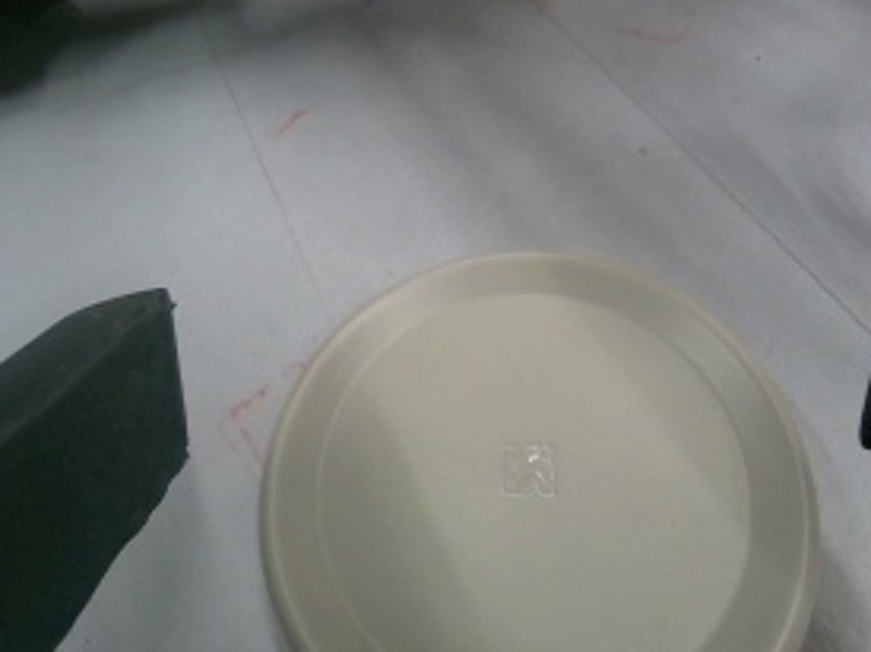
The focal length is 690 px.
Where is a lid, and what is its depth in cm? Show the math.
Location: (540, 485)
Opposite edges: (270, 452), (799, 452)
Size in pixels = 799 - 270 = 529 px
Physical size ≈ 7.9 cm
Distance = focal length · physical size / size in pixels = 690 · 7.9 / 529 = 10.3 cm
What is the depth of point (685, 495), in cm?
9.8
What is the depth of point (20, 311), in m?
0.152
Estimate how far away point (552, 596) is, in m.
0.092
